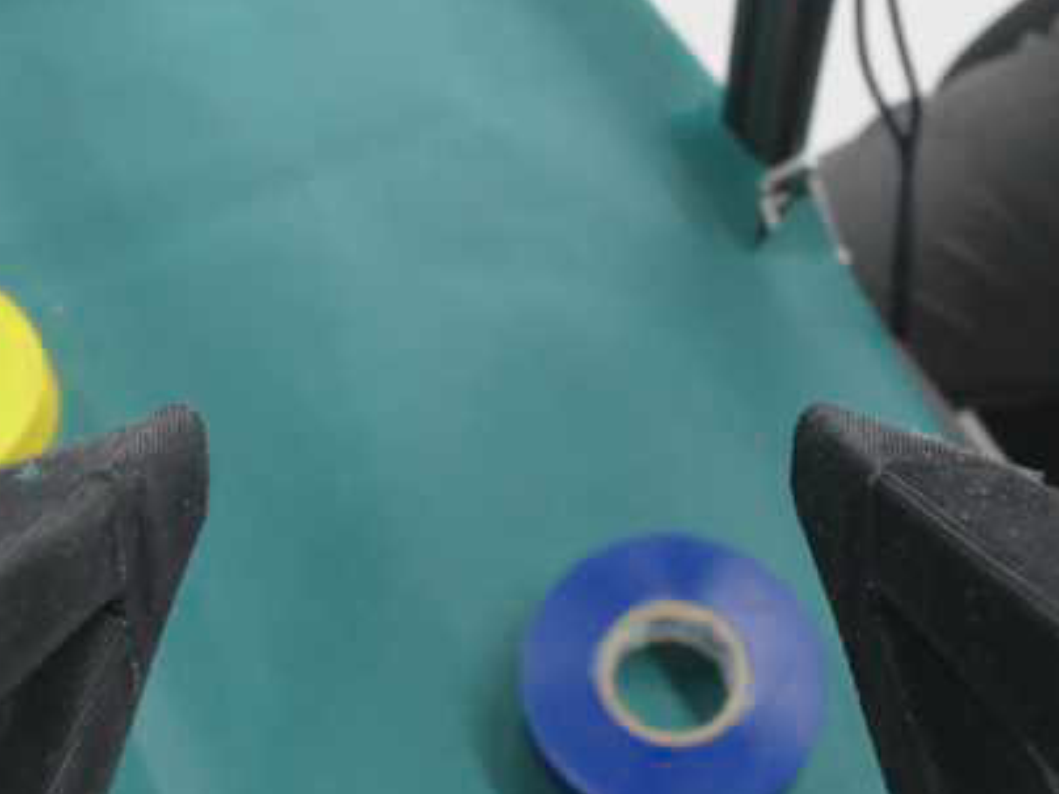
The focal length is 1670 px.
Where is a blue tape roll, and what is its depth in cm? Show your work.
Location: (669, 784)
Edges: (522, 686), (821, 686)
Apparent span = 821 - 522 = 299 px
Physical span ≈ 7.3 cm
Depth = focal length × physical span / apparent span = 1670 × 7.3 / 299 = 40.8 cm
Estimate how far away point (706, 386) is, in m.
0.47
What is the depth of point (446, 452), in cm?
46.7
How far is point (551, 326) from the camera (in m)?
0.49
